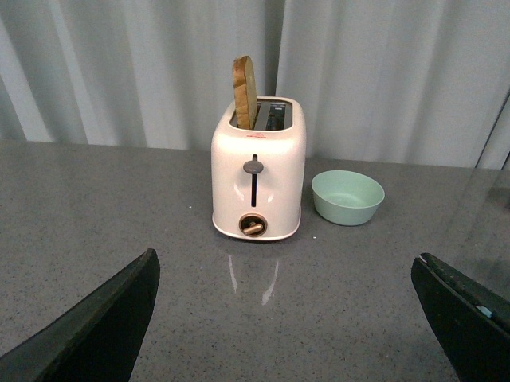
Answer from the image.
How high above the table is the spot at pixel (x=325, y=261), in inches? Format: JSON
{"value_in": 0.0}
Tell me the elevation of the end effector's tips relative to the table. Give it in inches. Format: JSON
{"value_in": 9.4}
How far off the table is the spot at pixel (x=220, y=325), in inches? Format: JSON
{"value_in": 0.0}
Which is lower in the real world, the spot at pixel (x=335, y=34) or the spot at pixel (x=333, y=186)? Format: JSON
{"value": "spot at pixel (x=333, y=186)"}
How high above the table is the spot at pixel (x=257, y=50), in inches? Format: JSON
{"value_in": 9.1}
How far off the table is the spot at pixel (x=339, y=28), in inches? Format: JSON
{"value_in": 10.7}
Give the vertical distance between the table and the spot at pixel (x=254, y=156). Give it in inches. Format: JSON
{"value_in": 5.9}
